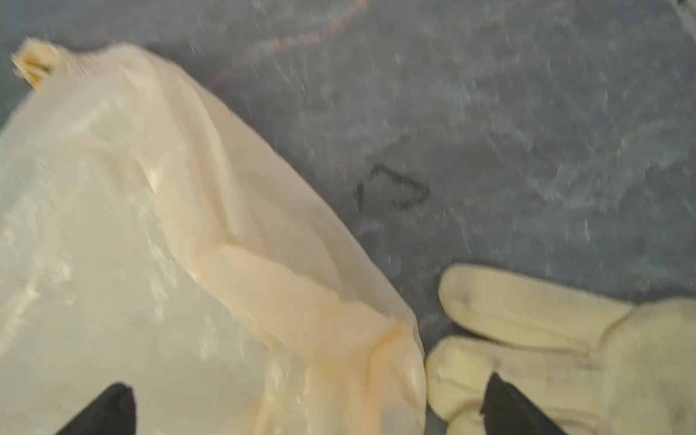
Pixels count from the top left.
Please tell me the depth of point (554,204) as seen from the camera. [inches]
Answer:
10.3in
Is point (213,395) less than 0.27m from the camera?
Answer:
Yes
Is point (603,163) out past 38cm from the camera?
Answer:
No
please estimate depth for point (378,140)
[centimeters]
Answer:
28.4cm
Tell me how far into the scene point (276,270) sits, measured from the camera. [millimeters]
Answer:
189mm
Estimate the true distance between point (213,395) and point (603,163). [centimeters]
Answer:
27.3cm
